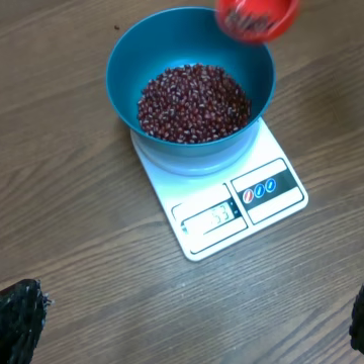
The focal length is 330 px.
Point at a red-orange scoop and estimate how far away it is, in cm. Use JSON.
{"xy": [256, 16], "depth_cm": 25.6}
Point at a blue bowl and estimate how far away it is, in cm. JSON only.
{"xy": [122, 67], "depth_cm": 34.6}
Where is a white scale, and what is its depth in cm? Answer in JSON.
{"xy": [224, 207], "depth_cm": 36.1}
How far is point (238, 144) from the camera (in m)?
0.356
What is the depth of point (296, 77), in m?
0.448
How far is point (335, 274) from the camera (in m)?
0.353
